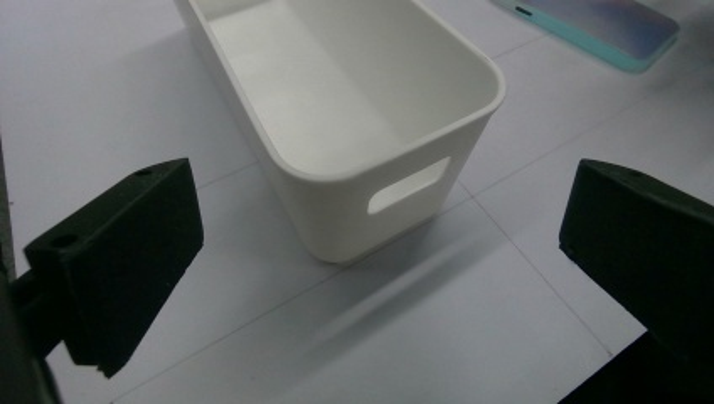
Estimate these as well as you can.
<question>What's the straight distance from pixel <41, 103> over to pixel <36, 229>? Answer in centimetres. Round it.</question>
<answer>approx. 11 cm</answer>
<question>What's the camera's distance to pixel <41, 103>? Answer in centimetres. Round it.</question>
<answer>approx. 27 cm</answer>
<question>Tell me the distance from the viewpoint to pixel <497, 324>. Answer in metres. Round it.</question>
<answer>approx. 0.19 m</answer>
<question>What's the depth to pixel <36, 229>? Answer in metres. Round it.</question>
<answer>approx. 0.21 m</answer>
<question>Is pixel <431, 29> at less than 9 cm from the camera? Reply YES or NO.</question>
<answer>NO</answer>
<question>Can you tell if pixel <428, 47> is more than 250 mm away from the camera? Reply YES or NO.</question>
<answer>NO</answer>
